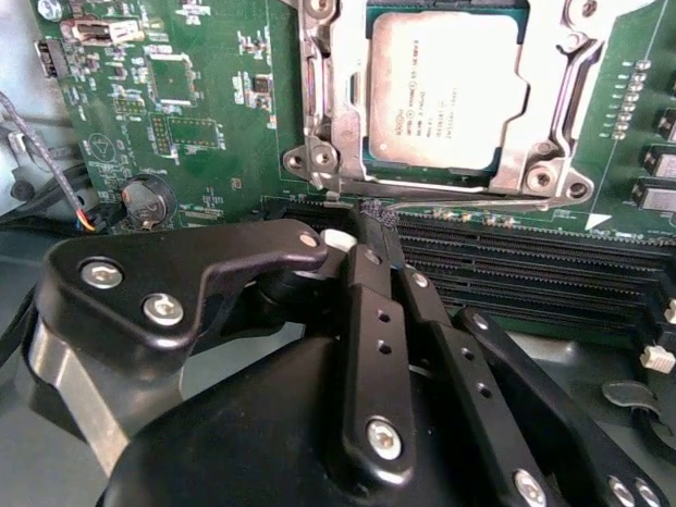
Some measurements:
distance camera the cpu cover at pixel (338, 101)
(in centimetres)
13.3 centimeters
Estimate the true distance between the green motherboard at pixel (210, 123) and the thin locking lever at pixel (477, 202). (in centimetres)
9.9 centimeters
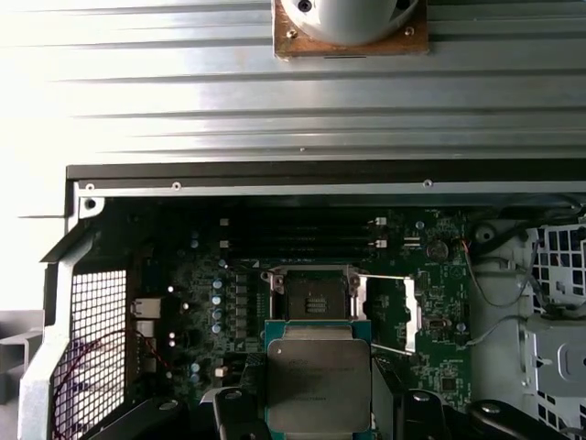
distance camera the cpu at pixel (319, 385)
(in centimetres)
14.7 centimeters
Estimate the true distance between pixel (314, 326) and the cpu at pixel (319, 385). (in centimetres)
3.1 centimeters
